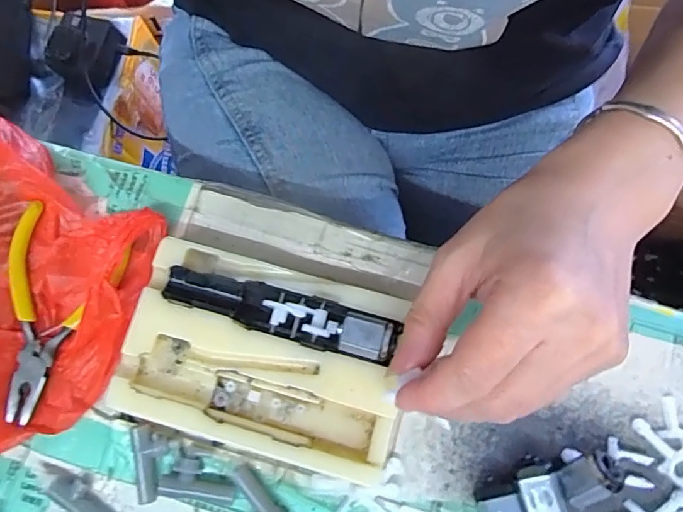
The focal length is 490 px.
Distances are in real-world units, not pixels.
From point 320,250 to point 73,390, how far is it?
0.15 meters

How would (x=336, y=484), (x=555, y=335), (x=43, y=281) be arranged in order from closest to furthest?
(x=555, y=335)
(x=336, y=484)
(x=43, y=281)

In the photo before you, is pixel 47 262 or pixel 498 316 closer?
pixel 498 316

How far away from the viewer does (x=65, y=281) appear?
0.26 meters

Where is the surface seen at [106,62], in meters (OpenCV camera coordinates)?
(-0.289, -0.238, 0.594)

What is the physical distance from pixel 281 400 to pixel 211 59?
23.8 centimetres

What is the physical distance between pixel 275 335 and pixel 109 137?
459mm

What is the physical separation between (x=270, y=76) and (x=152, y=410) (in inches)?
8.85

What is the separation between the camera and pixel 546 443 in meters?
0.26

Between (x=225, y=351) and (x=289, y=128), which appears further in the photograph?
(x=289, y=128)

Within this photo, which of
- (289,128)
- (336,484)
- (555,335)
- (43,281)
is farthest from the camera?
(289,128)

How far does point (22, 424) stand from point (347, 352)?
0.17 m

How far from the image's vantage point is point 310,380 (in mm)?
240

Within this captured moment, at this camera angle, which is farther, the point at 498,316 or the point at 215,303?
the point at 215,303

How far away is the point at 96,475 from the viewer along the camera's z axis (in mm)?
246

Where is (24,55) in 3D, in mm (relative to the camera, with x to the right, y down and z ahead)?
(-408, -258, 617)

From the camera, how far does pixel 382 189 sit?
14.03 inches

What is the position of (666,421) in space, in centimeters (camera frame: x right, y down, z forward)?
(16.1, 8.2, 25.4)

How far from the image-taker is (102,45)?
1.919 feet

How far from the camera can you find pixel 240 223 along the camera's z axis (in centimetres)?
27.8

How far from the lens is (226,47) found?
34.5 cm

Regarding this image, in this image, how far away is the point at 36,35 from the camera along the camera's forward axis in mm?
627

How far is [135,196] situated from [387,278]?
0.497 ft
